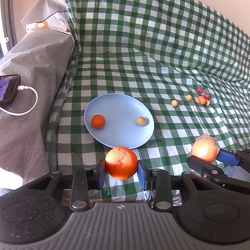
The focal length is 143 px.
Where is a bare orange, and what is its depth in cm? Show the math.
Pixel: (121, 162)
Edge pixels: (121, 146), (121, 180)
Apparent size = 180 - 146 = 34 px
Actual size ≈ 3.5 cm
Depth = focal length × actual size / apparent size = 143 × 3.5 / 34 = 14.7 cm
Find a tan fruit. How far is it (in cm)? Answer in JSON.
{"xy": [141, 121], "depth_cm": 40.6}
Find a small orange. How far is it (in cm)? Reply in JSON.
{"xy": [98, 121], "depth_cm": 36.6}
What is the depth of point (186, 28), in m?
0.57
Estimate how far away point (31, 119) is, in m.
0.23
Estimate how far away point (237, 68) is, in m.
0.71
